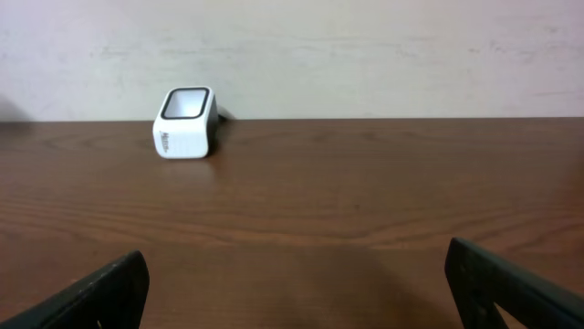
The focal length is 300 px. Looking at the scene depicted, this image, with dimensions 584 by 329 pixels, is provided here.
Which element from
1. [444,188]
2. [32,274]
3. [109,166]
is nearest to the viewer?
[32,274]

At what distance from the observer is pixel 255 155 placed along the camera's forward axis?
498mm

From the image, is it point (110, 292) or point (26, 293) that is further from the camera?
point (26, 293)

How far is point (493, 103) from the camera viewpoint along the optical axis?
574mm

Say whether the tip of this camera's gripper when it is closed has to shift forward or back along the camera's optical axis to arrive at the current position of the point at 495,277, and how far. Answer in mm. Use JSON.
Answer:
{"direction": "back", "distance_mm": 22}

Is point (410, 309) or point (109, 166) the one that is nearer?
point (410, 309)

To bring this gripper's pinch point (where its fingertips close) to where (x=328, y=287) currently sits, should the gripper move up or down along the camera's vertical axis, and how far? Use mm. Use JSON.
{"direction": "down", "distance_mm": 81}

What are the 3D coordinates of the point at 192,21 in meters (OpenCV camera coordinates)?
(-0.176, -0.259, 0.538)

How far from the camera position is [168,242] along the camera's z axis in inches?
13.15

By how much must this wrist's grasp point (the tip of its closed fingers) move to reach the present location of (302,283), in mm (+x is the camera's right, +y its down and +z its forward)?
(13, 80, 187)

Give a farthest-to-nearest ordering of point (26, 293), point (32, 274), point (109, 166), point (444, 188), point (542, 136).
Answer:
point (542, 136), point (109, 166), point (444, 188), point (32, 274), point (26, 293)

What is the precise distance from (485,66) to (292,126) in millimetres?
373

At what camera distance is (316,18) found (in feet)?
1.71

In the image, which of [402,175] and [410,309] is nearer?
[410,309]

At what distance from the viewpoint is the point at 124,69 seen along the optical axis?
0.60 meters

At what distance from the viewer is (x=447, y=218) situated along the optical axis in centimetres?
34.9

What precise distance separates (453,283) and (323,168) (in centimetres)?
36.2

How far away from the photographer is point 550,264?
11.31 inches

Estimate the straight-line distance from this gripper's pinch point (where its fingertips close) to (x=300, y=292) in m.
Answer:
0.20

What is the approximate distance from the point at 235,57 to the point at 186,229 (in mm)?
354

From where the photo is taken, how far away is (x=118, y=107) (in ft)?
2.10

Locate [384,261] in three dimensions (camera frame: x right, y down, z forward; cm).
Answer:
(9.7, 10.0, 29.9)

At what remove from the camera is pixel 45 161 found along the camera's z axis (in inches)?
19.97

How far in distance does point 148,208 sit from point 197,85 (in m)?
0.30

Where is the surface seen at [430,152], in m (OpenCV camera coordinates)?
(0.231, -0.018, 0.483)

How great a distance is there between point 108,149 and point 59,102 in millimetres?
232

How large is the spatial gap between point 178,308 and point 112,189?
24.3cm
